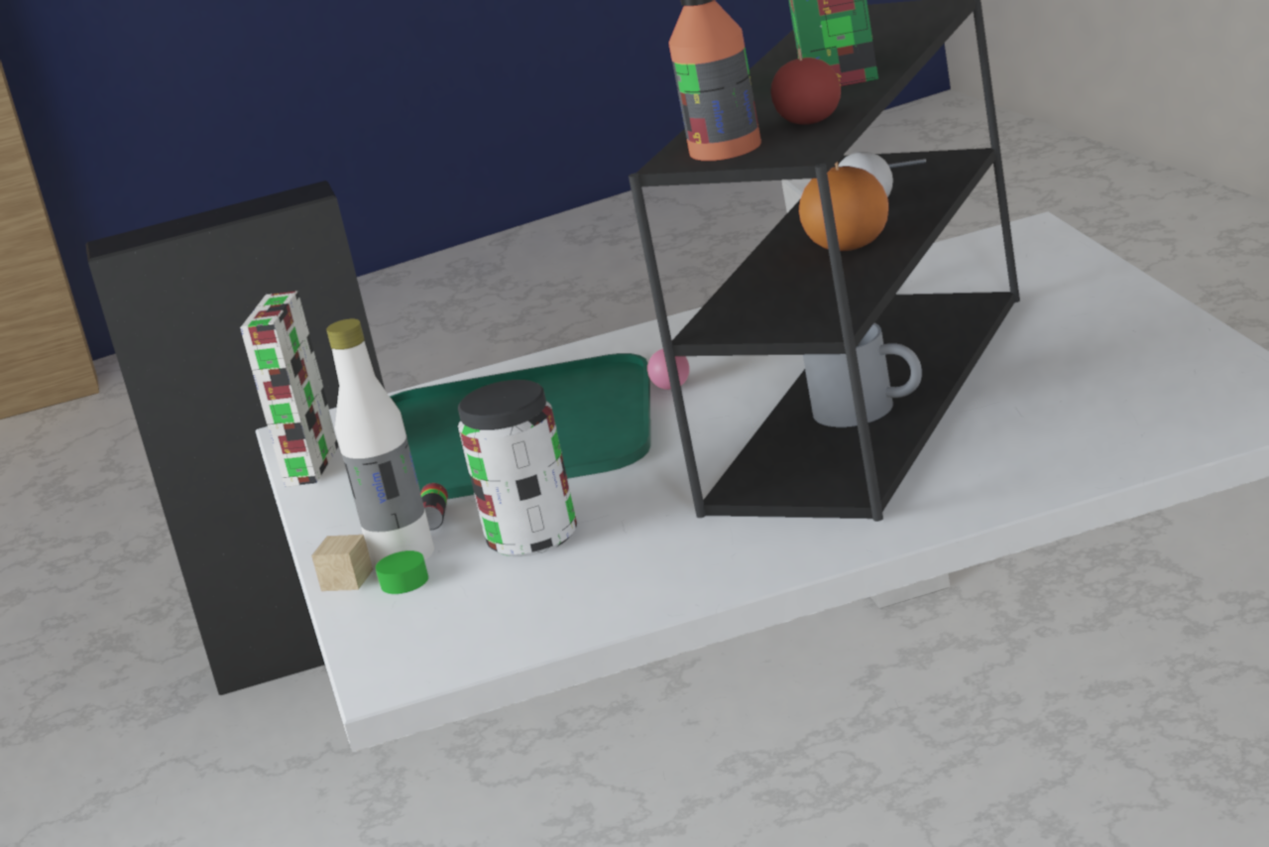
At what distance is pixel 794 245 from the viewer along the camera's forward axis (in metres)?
2.199

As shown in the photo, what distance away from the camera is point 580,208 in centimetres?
589.0

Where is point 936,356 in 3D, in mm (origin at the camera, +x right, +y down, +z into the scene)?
(299, -66, 2296)

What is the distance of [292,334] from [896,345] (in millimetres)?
602

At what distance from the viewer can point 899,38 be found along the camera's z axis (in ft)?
7.217

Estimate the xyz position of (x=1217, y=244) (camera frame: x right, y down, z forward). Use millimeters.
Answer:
(1224, -375, 4862)

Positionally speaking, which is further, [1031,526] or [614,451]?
[614,451]

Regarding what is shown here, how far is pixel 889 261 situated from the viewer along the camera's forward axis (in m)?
2.113

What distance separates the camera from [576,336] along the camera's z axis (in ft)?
16.657

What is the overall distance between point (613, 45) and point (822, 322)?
12.794ft

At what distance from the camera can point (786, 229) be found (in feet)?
7.363

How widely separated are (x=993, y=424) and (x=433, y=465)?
1.826 feet

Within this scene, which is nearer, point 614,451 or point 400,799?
point 614,451

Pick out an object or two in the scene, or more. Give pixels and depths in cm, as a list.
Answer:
- cube (342, 562): 208.2 cm
- cap (402, 572): 205.8 cm

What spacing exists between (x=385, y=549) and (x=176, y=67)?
3527 millimetres

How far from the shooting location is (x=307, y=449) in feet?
7.586

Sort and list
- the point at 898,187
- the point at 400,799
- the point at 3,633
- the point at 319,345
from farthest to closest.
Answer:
the point at 3,633, the point at 319,345, the point at 400,799, the point at 898,187

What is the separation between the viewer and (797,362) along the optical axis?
2.378 metres
